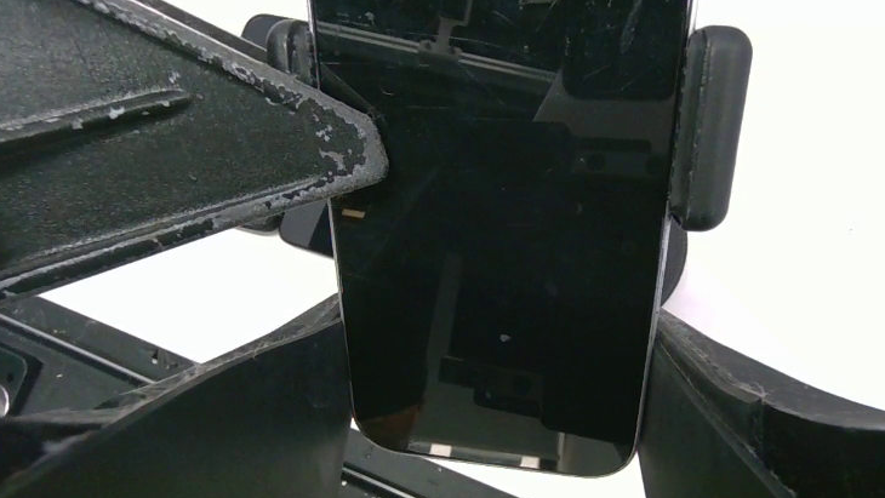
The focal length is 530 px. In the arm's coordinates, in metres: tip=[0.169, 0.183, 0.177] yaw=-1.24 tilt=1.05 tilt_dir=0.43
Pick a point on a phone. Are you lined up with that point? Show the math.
Phone: pixel (504, 58)
Going straight down, the gripper lands at: (494, 311)
Offset right in the image ≈ 0.012 m
Offset up in the image ≈ 0.041 m
Image right, in the arm's axes = (cos(yaw), sin(yaw)) = (cos(-1.24), sin(-1.24)) = (0.325, -0.946)
Image up, in the arm's axes = (-sin(yaw), cos(yaw)) = (0.946, 0.325)
Move = offset right * image right + offset up * image up = 0.012 * (0.325, -0.946) + 0.041 * (0.946, 0.325) = (0.043, 0.002) m
New position = tip + move = (0.169, 0.183) + (0.043, 0.002) = (0.212, 0.185) m
Length of the move = sqrt(0.043^2 + 0.002^2) = 0.043 m
Lined up (within 0.02 m)? 0.043 >= 0.02, so no
